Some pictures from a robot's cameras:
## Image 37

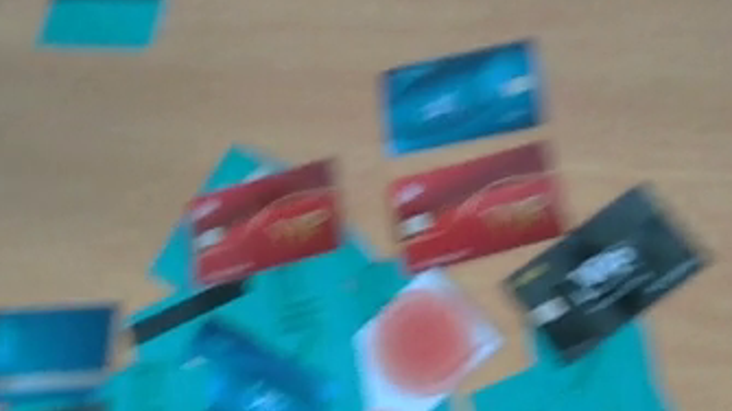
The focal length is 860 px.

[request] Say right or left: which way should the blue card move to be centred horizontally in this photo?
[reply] Left.
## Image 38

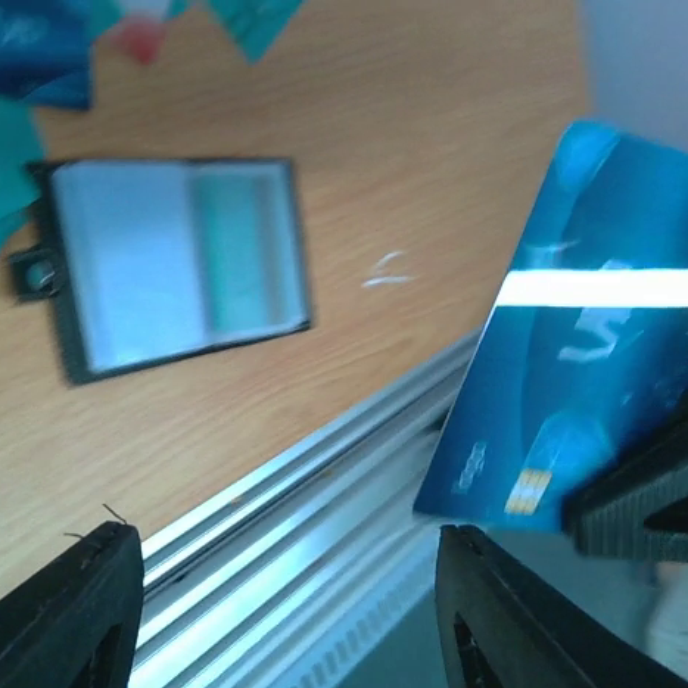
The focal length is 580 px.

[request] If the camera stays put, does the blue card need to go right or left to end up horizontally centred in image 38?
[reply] Left.
